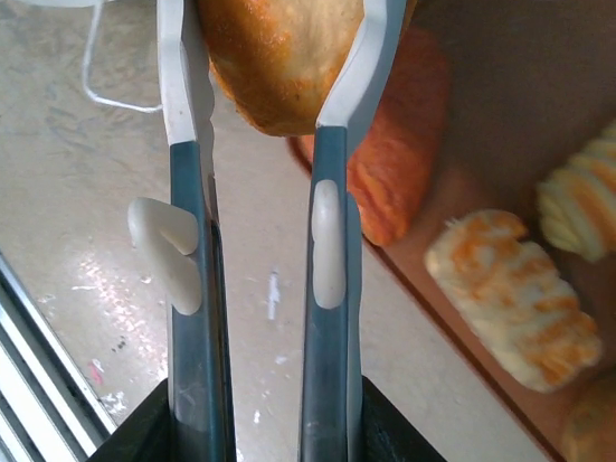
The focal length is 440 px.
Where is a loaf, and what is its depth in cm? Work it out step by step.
Position in the image: (500, 280)
Edges: (456, 221), (573, 377)
Size in pixels = √((573 − 456)² + (377 − 221)²) = 195 px
Real size ≈ 11.1 cm
Distance = focal length × real size / size in pixels = 440 × 11.1 / 195 = 25.0 cm
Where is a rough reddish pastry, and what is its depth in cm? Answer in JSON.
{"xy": [390, 165], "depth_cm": 27.0}
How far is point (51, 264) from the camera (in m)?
0.34
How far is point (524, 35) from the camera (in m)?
0.30
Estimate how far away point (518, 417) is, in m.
0.29
